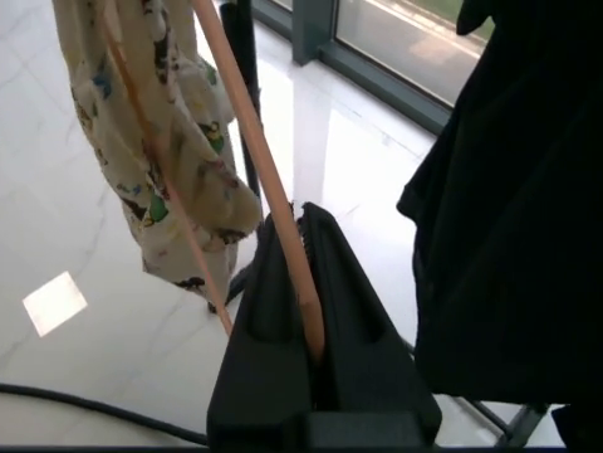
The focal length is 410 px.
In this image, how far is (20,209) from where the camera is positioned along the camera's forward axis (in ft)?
4.31

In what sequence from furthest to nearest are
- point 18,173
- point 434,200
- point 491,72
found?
point 18,173 > point 434,200 > point 491,72

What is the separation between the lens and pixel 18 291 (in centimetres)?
115.0

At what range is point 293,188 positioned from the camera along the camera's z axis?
1.43m

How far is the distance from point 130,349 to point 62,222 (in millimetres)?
529

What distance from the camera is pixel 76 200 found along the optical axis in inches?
52.70

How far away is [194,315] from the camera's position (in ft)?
3.75

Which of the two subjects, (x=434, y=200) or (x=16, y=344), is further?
(x=16, y=344)

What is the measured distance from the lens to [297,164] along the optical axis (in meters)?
1.48

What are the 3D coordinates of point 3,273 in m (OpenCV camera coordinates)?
(-0.933, 0.148, 1.181)

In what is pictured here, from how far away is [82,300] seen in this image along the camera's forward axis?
3.751ft

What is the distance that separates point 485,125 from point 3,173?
1604 mm

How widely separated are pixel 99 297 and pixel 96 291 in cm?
2.7

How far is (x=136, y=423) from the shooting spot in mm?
958

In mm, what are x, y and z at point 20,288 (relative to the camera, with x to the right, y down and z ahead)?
(-853, 189, 1153)

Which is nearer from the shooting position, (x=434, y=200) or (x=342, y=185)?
(x=434, y=200)

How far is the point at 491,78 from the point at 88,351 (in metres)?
1.11

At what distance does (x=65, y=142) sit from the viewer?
1.48m

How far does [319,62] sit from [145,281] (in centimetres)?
120.1

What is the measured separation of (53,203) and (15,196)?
15.2cm

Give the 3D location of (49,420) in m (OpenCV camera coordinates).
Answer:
(-0.627, 0.485, 0.949)

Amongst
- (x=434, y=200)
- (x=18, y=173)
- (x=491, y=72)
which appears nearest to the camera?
(x=491, y=72)
